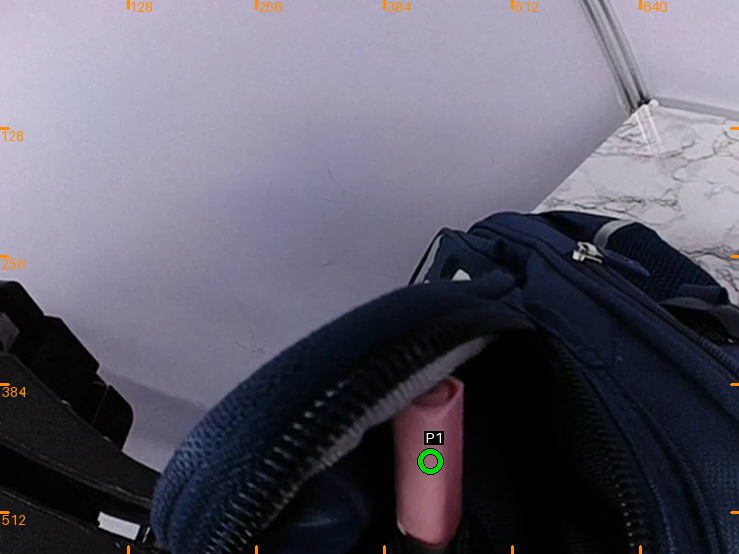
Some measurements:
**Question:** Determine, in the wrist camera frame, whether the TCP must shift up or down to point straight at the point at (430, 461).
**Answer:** up

